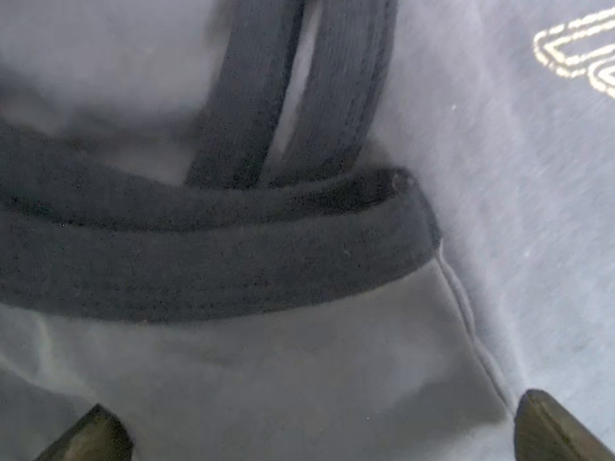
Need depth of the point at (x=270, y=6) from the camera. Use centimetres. 9.3
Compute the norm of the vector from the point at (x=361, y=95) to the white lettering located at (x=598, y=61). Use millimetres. 65
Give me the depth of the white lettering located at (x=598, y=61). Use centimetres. 10.7
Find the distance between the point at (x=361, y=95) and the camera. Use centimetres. 9.6
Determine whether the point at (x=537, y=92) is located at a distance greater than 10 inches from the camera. No.
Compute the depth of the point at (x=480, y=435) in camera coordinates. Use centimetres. 10.6
